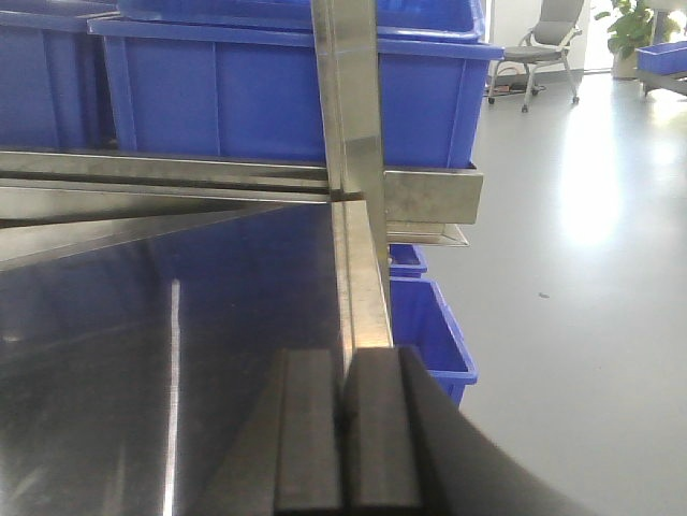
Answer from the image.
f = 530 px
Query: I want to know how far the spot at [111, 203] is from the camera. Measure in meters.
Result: approx. 0.61 meters
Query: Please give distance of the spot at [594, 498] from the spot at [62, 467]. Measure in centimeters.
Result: approx. 114 centimeters
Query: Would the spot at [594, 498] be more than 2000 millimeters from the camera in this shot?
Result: no
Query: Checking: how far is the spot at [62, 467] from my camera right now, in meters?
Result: approx. 0.29 meters
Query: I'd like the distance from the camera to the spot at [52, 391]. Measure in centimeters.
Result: approx. 34 centimeters
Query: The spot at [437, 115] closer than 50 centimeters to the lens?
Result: no
